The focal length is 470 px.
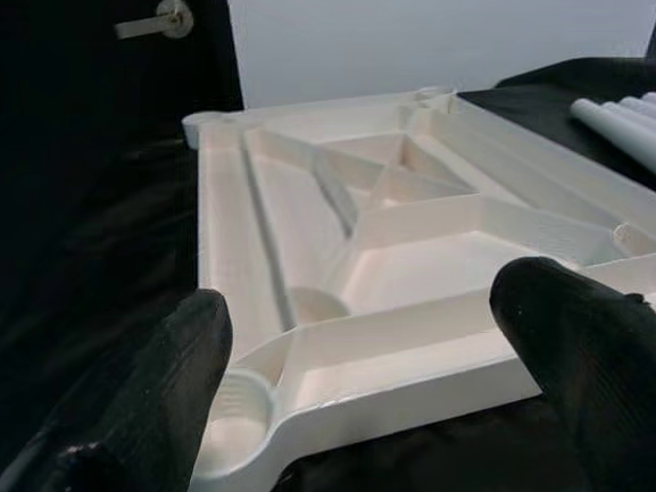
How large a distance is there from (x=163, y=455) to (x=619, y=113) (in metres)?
0.590

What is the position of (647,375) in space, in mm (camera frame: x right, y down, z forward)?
(44, 18, 63)

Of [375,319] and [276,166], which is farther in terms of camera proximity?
[276,166]

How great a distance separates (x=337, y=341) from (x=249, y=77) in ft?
2.148

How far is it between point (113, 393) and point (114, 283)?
256 millimetres

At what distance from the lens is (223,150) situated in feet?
1.529

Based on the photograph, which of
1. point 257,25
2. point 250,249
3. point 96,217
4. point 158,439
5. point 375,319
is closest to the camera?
point 158,439

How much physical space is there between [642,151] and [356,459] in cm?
41.6

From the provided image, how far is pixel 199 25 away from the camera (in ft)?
2.397

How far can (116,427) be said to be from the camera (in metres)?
0.059

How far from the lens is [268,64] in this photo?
0.748 m

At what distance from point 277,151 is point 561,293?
398 millimetres

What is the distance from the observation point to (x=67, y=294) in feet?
0.953

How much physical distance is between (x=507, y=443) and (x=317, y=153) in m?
0.305

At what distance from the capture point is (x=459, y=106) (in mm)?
538

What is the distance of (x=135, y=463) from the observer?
0.061 m

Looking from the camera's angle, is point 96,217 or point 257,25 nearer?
point 96,217

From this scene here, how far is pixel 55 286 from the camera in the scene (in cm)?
30.0

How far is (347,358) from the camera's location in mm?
201

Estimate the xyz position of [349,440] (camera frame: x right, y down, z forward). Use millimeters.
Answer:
(9, 76, 180)

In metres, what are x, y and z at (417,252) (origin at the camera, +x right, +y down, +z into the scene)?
(0.058, 0.004, 0.298)

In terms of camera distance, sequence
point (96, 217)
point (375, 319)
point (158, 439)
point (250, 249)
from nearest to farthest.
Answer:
point (158, 439), point (375, 319), point (250, 249), point (96, 217)

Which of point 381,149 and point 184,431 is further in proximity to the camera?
point 381,149
